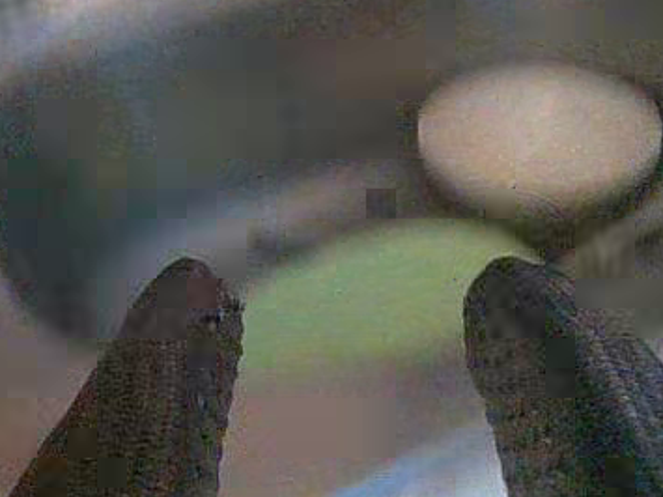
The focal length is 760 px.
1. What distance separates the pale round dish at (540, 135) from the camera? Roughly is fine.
0.56 m
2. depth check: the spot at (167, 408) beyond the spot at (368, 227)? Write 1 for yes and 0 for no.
0
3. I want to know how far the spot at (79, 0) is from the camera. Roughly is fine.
0.50 m
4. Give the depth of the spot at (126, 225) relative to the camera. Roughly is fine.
0.50 m
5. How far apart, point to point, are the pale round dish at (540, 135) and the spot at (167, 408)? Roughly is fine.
0.53 m
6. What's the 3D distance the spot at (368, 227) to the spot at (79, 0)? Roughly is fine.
0.25 m
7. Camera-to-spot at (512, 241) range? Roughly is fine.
0.50 m
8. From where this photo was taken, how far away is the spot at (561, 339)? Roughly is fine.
0.08 m
